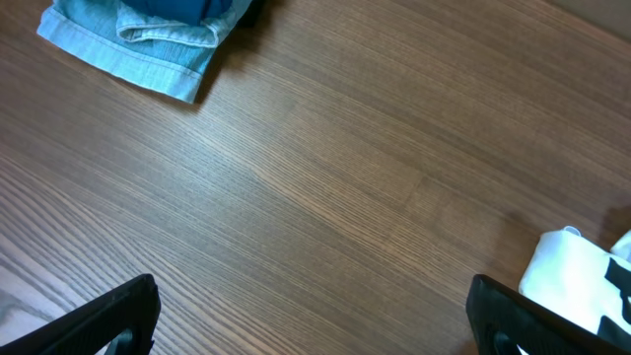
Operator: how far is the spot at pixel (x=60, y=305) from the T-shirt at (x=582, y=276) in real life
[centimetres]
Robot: 50.2 cm
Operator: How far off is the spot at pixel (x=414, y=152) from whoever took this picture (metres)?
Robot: 0.359 m
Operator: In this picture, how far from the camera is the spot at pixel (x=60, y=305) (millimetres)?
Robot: 320 mm
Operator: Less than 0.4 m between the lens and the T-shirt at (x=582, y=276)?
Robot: yes
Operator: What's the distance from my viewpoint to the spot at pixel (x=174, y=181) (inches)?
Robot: 13.6 in
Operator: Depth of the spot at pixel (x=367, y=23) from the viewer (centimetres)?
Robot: 39.1 cm
